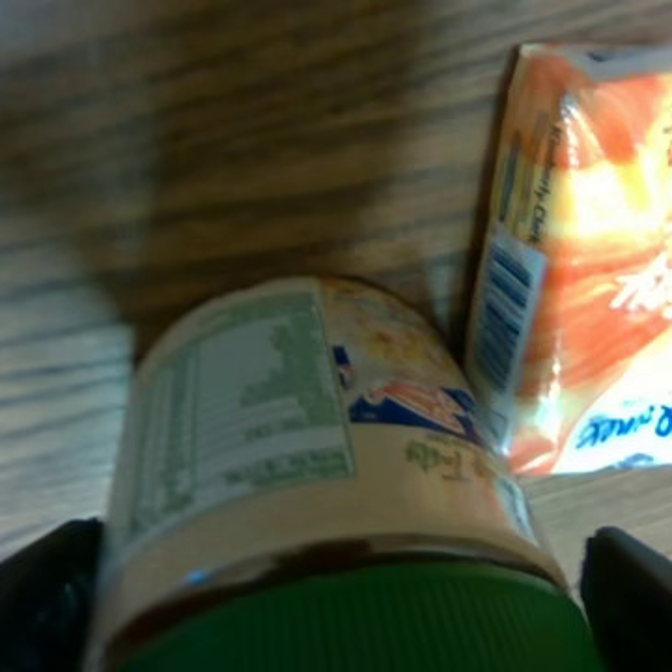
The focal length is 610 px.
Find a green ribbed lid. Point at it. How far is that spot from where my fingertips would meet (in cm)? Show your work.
Where the fingertips would meet: at (348, 555), depth ≈ 9.5 cm
Green ribbed lid: at (443, 616), depth ≈ 6.2 cm
Forward = object depth − fingertip depth = 6.2 − 9.5 = -3.3 cm
Right of the fingertips ≈ 1.0 cm
Down from the fingertips ≈ -0.6 cm
Total distance = √(forward² + right² + down²) = √((-3.3)² + 1.0² + (-0.6)²) = 3.5 cm
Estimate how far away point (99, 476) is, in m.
0.133
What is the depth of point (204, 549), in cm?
6.8
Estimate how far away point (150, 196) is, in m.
0.099
